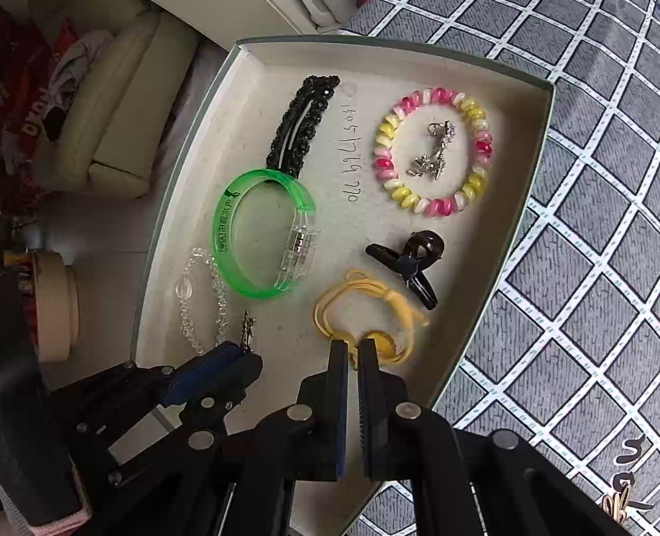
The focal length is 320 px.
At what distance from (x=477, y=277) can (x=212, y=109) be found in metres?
0.21

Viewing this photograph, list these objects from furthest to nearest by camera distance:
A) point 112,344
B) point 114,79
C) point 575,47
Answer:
1. point 112,344
2. point 114,79
3. point 575,47

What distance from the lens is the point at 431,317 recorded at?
0.511ft

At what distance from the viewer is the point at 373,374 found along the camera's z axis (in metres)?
0.10

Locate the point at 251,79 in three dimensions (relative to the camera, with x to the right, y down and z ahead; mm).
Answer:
(-64, -149, 215)

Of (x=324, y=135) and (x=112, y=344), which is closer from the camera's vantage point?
(x=324, y=135)

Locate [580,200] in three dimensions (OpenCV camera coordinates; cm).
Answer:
(12.9, -3.6, 12.4)

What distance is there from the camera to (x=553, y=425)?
125mm

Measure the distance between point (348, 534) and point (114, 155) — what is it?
1085mm

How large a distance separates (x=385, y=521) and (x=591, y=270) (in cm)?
20.3

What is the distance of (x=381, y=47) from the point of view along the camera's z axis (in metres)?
0.14

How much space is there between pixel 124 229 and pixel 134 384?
1.48m

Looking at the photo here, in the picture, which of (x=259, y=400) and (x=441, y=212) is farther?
(x=259, y=400)

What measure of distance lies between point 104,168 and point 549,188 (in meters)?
1.07

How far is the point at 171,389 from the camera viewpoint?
0.492 ft

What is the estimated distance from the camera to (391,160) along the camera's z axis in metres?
0.16

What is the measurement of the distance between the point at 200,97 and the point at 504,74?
1304 millimetres

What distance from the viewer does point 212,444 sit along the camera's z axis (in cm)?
6.6

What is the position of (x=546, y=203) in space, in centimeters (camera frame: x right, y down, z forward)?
(11.1, -3.4, 13.3)

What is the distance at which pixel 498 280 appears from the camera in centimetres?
11.4

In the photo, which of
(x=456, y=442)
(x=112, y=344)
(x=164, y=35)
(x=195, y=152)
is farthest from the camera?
(x=112, y=344)

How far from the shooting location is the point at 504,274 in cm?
14.4

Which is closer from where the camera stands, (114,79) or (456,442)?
(456,442)
